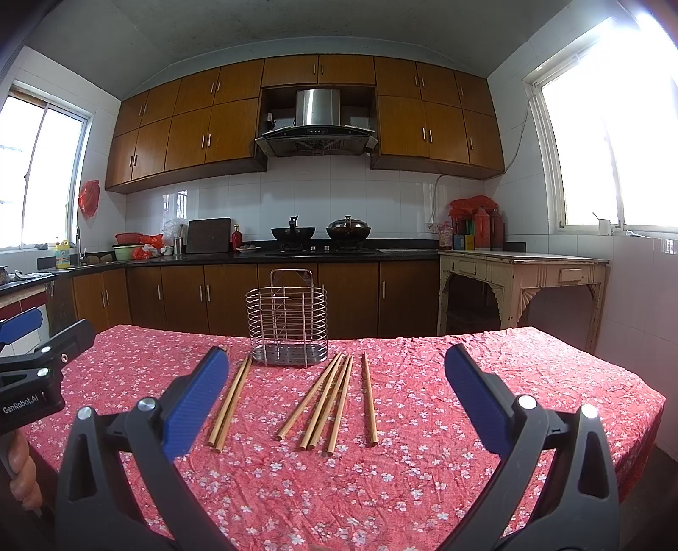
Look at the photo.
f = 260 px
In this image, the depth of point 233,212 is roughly 2.06m.
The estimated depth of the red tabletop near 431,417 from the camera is 0.29m.
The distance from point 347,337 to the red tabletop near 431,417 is 1.37m.
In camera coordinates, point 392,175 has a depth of 2.07m.
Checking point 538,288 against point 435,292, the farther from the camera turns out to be point 435,292.
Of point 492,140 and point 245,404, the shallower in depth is point 245,404.
